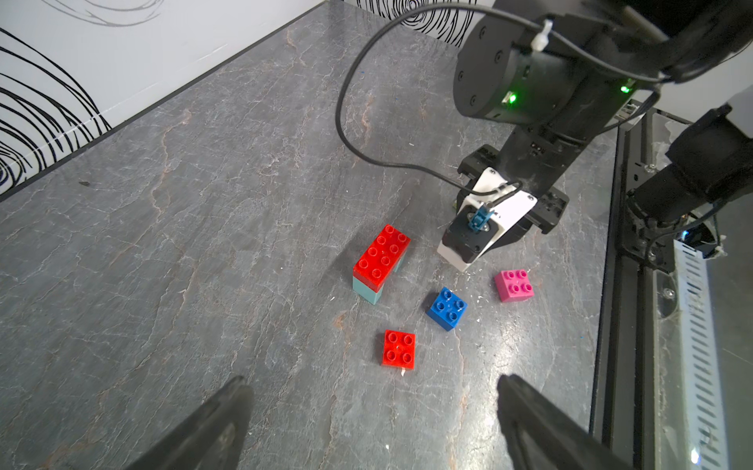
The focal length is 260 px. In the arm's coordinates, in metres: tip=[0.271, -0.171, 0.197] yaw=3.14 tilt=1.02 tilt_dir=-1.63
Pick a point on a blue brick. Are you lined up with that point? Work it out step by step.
Blue brick: at (445, 312)
Going straight down, the gripper lands at: (356, 400)
Error right in the image ≈ 0.095 m
Error up in the image ≈ 0.078 m
Image right, in the arm's axes = (cos(yaw), sin(yaw)) = (cos(3.14), sin(3.14)) = (-1.000, 0.002)
Image up, in the arm's axes = (-sin(yaw), cos(yaw)) = (-0.002, -1.000)
Move = error right × image right + error up × image up = 0.095 × (-1.000, 0.002) + 0.078 × (-0.002, -1.000) = (-0.095, -0.078) m
Goal = tip + move = (0.271, -0.171) + (-0.095, -0.078) = (0.176, -0.249) m
Distance to move = √((-0.095)² + (-0.078)²) = 0.123 m
Lined up (within 0.02 m)? 0.123 ≥ 0.02, so no
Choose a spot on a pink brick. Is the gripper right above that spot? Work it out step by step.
Pink brick: at (513, 282)
Going straight down, the gripper lands at: (356, 400)
Error right in the image ≈ 0.184 m
Error up in the image ≈ 0.113 m
Image right, in the arm's axes = (cos(yaw), sin(yaw)) = (cos(3.14), sin(3.14)) = (-1.000, 0.002)
Image up, in the arm's axes = (-sin(yaw), cos(yaw)) = (-0.002, -1.000)
Move = error right × image right + error up × image up = 0.184 × (-1.000, 0.002) + 0.113 × (-0.002, -1.000) = (-0.184, -0.113) m
Goal = tip + move = (0.271, -0.171) + (-0.184, -0.113) = (0.087, -0.284) m
Distance to move = √((-0.184)² + (-0.113)²) = 0.216 m
Lined up (within 0.02 m)? 0.216 ≥ 0.02, so no
